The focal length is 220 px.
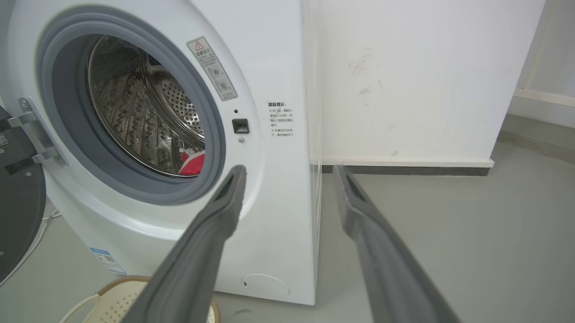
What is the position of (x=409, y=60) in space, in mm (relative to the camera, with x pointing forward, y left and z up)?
(743, -424, 335)

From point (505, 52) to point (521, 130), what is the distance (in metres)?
0.591

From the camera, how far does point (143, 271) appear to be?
23.31 inches

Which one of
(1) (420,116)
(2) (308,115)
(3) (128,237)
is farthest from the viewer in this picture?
(1) (420,116)

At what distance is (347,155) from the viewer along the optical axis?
974 mm

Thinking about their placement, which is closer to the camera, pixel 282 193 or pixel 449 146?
pixel 282 193

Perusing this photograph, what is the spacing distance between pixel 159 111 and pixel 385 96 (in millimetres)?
803

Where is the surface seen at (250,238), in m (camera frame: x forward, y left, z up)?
(0.427, 0.068, -0.154)

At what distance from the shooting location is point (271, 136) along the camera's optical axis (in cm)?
30.3

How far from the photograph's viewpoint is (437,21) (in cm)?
66.9

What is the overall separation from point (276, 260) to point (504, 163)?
112.9 centimetres

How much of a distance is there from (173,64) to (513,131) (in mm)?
1453

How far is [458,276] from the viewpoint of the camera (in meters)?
0.568

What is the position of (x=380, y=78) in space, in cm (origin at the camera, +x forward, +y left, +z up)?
(79.2, -34.3, 29.1)

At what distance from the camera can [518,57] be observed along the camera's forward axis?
0.659 m

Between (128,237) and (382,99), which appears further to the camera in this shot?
(382,99)

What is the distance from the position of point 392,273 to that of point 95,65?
23.80 inches

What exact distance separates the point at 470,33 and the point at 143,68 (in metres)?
1.038

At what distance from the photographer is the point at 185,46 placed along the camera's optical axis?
0.922 feet

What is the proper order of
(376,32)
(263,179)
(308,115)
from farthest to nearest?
(376,32) > (263,179) > (308,115)

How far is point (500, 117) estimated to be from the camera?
75.6cm

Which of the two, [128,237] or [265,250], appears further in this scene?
[128,237]

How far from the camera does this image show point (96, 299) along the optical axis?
1.485 ft
